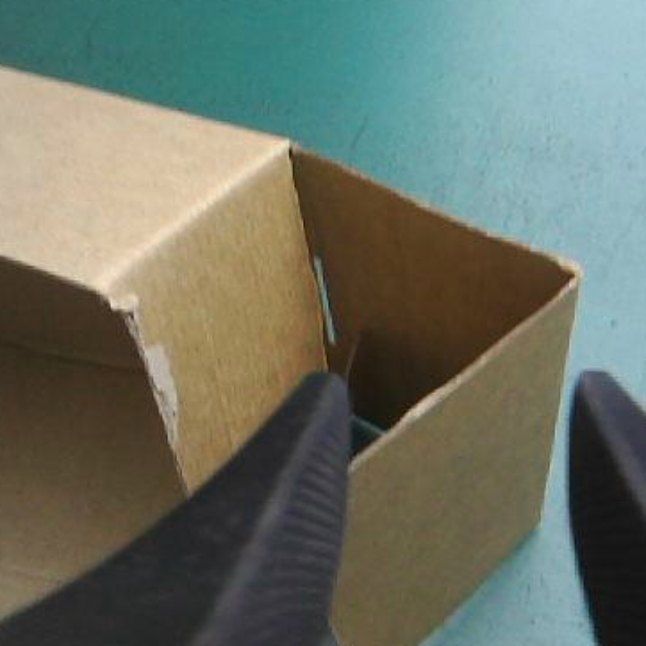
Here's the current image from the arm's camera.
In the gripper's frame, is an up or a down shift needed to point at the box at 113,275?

Move the gripper down.

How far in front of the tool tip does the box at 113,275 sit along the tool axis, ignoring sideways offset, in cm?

12.3 centimeters more.

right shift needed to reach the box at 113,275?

No.

